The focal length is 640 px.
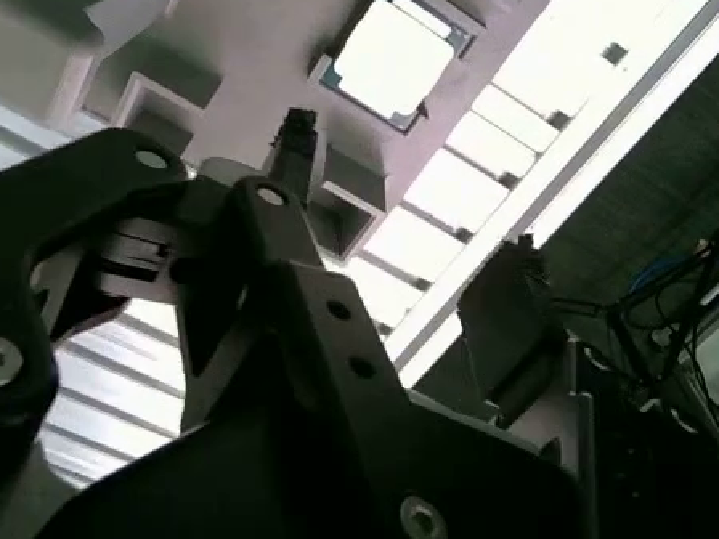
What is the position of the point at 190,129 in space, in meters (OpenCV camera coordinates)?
(-0.085, -0.070, 0.316)

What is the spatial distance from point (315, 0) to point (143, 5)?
7.9 centimetres

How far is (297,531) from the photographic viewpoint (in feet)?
0.216

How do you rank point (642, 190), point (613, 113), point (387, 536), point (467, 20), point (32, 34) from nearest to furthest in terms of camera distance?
point (387, 536)
point (32, 34)
point (467, 20)
point (613, 113)
point (642, 190)

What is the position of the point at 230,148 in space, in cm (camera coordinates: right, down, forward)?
(-6.6, -6.2, 32.2)

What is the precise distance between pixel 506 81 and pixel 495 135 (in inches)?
1.12

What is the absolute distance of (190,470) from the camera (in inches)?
2.58

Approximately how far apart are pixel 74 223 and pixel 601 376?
91 mm

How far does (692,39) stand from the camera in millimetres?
295

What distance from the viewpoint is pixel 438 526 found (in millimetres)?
65

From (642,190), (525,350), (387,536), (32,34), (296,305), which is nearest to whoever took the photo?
(387,536)

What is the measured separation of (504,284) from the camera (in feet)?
0.481

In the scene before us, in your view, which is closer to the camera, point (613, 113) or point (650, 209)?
point (613, 113)

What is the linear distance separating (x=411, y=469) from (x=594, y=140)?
29.2cm

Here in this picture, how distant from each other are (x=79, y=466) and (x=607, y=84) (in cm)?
43.1

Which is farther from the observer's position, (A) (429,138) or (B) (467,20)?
(A) (429,138)

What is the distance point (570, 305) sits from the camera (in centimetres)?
136.9

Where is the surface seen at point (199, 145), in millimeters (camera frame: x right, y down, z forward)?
(-81, -63, 320)

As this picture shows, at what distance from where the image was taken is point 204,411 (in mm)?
99

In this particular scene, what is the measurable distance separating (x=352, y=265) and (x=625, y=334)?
1007mm

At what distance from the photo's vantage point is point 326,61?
0.285m

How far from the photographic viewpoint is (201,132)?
1.040 ft

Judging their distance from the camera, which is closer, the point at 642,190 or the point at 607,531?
the point at 607,531
